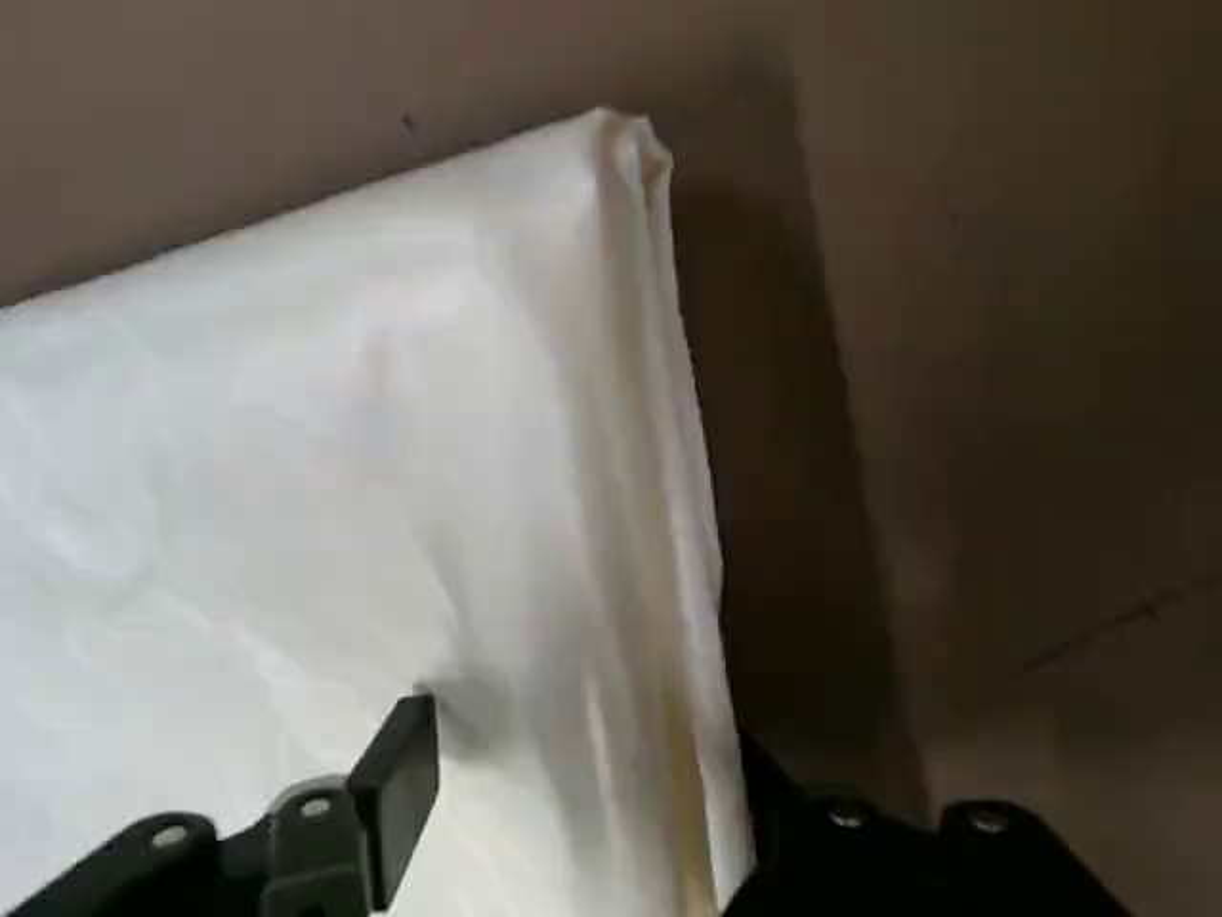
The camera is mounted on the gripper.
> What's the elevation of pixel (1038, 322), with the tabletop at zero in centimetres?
0.0 centimetres.
